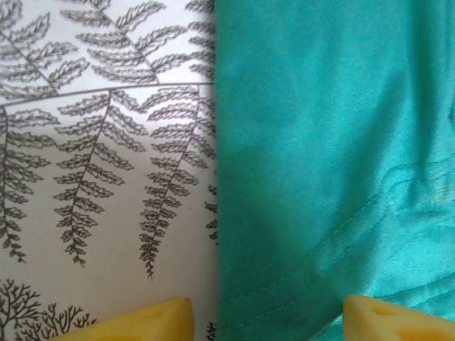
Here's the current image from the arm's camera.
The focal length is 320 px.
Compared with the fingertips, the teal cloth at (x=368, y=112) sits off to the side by 3.8 centimetres right.
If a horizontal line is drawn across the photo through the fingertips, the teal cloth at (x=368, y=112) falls above it.
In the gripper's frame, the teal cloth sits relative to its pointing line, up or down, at 4.8 centimetres up.
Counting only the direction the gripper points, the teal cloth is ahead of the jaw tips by 5.0 centimetres.
